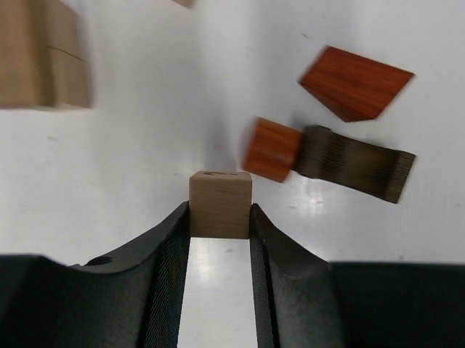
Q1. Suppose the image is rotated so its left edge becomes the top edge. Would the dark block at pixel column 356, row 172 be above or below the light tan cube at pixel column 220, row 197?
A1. below

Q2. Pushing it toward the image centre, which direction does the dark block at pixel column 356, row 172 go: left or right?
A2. left

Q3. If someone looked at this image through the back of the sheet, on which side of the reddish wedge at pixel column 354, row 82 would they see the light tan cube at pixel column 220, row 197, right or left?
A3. right

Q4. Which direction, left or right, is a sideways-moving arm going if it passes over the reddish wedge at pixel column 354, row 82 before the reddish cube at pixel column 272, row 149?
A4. left

